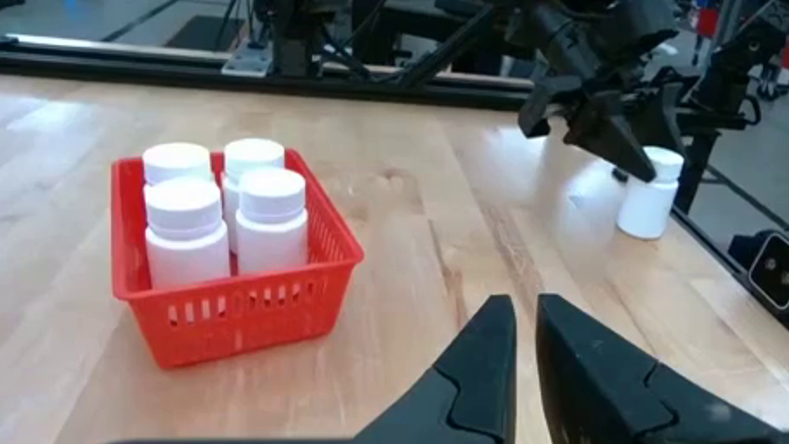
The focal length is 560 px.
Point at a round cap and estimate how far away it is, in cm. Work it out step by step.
Location: (274, 188)
Edges: (241, 195), (304, 195)
Size in pixels = 304 − 241 = 63 px
Physical size ≈ 3.2 cm
Depth = focal length × physical size ÷ size in pixels = 560 × 3.2 ÷ 63 = 28.4 cm
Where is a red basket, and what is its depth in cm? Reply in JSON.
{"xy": [215, 319], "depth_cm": 27.2}
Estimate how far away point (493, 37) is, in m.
0.699
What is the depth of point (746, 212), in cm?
249.1
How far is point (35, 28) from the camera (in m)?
2.847
